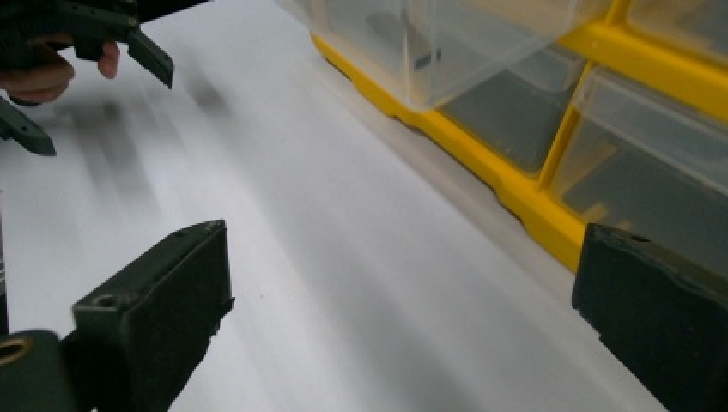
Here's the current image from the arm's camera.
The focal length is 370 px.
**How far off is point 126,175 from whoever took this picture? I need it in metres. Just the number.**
0.29

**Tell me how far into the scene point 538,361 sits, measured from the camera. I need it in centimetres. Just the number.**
18

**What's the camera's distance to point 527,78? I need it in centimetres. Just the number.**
17

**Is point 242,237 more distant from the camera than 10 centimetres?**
Yep

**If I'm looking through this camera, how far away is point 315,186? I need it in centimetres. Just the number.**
27

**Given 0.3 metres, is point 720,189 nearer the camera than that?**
Yep

